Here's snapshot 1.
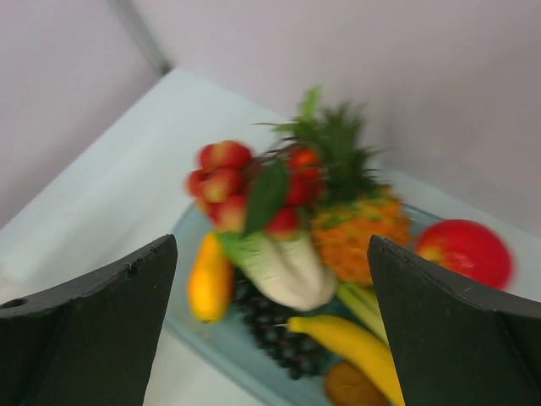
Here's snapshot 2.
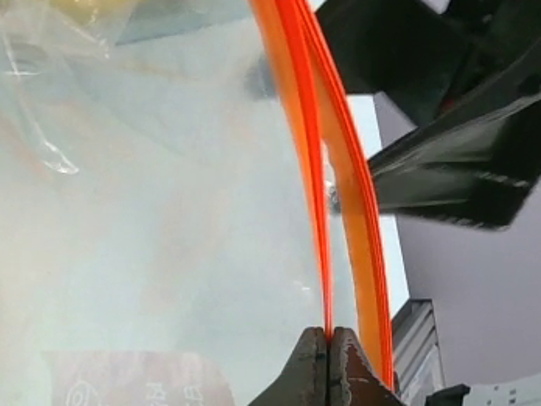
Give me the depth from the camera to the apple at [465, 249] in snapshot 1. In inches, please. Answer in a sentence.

I'd say 10.8 in.

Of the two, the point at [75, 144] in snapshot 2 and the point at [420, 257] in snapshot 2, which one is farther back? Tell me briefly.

Looks like the point at [420, 257] in snapshot 2.

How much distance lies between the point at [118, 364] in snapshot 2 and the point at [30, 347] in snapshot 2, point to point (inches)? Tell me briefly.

About 2.1 in apart.

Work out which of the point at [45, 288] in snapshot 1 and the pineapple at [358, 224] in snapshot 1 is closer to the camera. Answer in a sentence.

The pineapple at [358, 224] in snapshot 1 is closest.

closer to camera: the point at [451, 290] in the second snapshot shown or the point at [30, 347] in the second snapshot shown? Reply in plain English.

Should be the point at [30, 347] in the second snapshot shown.

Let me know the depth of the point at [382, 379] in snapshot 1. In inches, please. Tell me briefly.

Maybe 12.4 in.

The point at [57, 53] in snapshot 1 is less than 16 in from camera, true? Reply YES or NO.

NO

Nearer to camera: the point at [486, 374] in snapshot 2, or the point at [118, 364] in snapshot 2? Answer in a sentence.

The closer one is the point at [118, 364] in snapshot 2.

